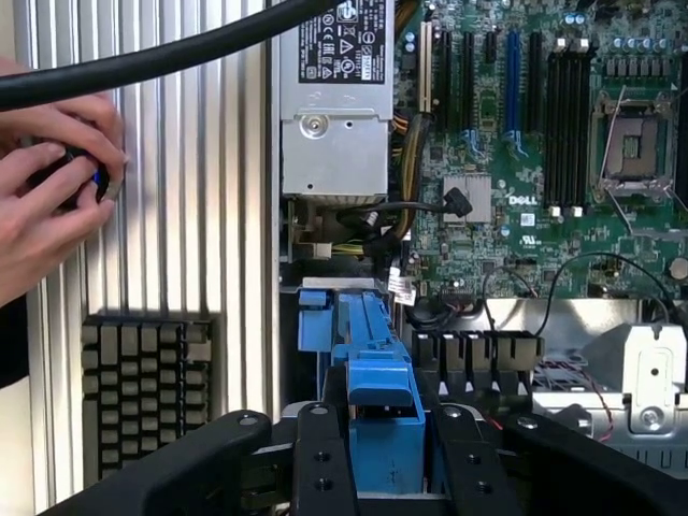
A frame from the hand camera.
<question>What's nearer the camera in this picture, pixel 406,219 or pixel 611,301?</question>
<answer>Pixel 406,219 is closest.</answer>
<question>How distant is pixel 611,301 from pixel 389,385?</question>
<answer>Roughly 0.396 m in a straight line.</answer>
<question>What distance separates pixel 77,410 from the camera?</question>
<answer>Estimated at 0.433 m.</answer>
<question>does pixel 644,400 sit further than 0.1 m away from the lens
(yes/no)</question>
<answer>Yes</answer>
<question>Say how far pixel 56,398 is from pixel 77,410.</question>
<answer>0.026 m</answer>
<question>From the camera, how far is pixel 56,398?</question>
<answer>It's roughly 0.435 m from the lens.</answer>
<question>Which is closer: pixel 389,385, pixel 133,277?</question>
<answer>Pixel 389,385.</answer>
